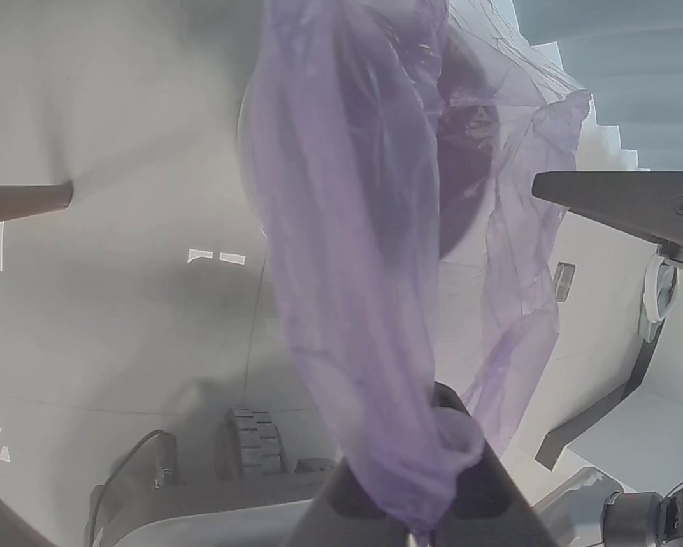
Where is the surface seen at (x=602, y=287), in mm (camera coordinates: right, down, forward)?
(941, 87, 983)

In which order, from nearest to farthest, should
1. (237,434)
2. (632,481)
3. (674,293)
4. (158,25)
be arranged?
(158,25)
(237,434)
(632,481)
(674,293)

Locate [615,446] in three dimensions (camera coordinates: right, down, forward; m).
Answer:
(1.101, 0.802, 1.044)

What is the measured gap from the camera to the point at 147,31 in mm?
306

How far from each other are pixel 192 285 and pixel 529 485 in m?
1.624

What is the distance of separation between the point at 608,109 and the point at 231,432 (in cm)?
98.4

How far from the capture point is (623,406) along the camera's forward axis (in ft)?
4.406

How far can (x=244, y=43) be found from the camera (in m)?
0.351

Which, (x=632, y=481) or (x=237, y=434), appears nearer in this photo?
(x=237, y=434)

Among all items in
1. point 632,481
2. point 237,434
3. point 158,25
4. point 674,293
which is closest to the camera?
point 158,25

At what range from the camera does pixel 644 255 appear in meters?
1.152

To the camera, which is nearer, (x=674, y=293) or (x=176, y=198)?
(x=176, y=198)

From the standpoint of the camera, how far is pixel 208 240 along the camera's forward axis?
413 mm

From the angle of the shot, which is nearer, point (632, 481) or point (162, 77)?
point (162, 77)

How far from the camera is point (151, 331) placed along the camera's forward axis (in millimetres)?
429

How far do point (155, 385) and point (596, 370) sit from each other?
1606 mm

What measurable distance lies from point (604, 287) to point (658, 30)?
0.961 metres

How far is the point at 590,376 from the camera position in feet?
3.907

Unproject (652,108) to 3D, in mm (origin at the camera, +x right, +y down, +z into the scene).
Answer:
(658, -339, 451)

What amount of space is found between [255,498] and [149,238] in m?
0.321

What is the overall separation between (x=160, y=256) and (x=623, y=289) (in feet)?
5.199

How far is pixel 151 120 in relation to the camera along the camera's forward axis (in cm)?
34.7

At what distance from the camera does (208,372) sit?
0.479 meters
